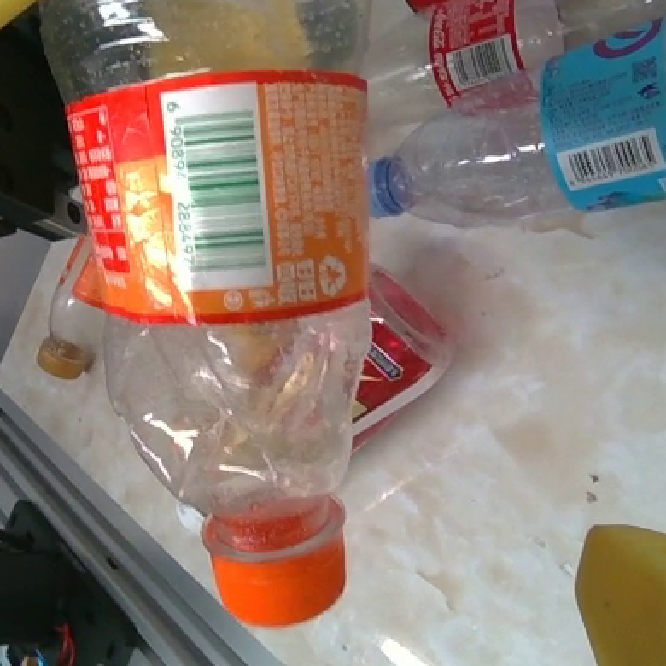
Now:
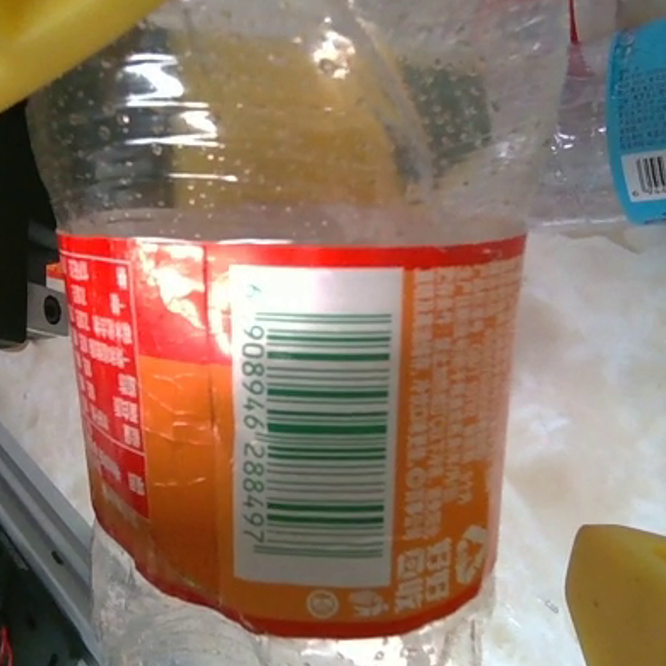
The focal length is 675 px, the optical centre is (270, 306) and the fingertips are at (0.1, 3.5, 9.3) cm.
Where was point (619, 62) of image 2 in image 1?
[547, 81]
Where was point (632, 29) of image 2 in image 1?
[559, 56]
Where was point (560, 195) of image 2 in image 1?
[527, 197]
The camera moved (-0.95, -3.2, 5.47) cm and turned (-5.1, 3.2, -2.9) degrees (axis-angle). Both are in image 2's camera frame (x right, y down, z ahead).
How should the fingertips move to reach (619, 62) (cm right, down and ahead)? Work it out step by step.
In image 1: (547, 81)
Lens distortion: small
With the camera's turn undone = (547, 81) rotated by (5.1, -3.2, 2.9) degrees = (525, 32)
Parallax in x = 525 - 619 = -94 px
Pixels from centre = 525 - 270 = 255 px
Depth = (focal length · move right - pixels from centre · move ahead) / parallax = (675 · (-0.95) - 255 · 5.47) / (-94) = (-641.25 - 1394.85) / (-94) = -2036.1 / (-94) = 21.7 cm
Right of the camera ≈ 11.4 cm
Down from the camera ≈ -7.9 cm
Offset = (right, down, depth) - fingertips = (11.4, -7.9, 21.7) - (0.1, 3.5, 9.3) = (11.3, -11.4, 12.4) cm
If I closed now, would that point be between the fingertips? no
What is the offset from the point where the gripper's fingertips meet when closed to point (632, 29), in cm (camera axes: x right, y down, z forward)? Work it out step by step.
In image 1: (559, 56)
Lens distortion: small
With the camera's turn undone = (559, 56) rotated by (5.1, -3.2, 2.9) degrees = (539, 6)
Parallax in x = 539 - 632 = -93 px
Pixels from centre = 539 - 270 = 269 px
Depth = (focal length · move right - pixels from centre · move ahead) / parallax = (675 · (-0.95) - 269 · 5.47) / (-93) = (-641.25 - 1471.43) / (-93) = -2112.68 / (-93) = 22.7 cm
Right of the camera ≈ 12.4 cm
Down from the camera ≈ -9.4 cm
Offset = (right, down, depth) - fingertips = (12.4, -9.4, 22.7) - (0.1, 3.5, 9.3) = (12.3, -12.9, 13.4) cm
If I closed now, would that point be between the fingertips? no
